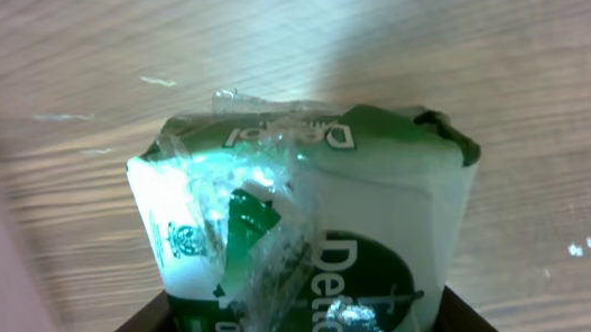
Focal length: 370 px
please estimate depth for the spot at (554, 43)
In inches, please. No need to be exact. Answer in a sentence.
Looking through the camera, the spot at (554, 43) is about 7 inches away.
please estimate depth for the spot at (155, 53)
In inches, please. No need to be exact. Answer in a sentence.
Looking through the camera, the spot at (155, 53) is about 8 inches away.
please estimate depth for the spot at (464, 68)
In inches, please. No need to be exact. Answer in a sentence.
Looking through the camera, the spot at (464, 68) is about 7 inches away.
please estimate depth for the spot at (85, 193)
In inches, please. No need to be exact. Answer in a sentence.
Looking through the camera, the spot at (85, 193) is about 10 inches away.
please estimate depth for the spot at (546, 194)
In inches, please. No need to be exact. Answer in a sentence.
Looking through the camera, the spot at (546, 194) is about 8 inches away.
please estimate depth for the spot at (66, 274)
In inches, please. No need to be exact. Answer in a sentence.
Looking through the camera, the spot at (66, 274) is about 11 inches away.
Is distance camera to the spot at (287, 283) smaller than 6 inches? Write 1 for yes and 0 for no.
1
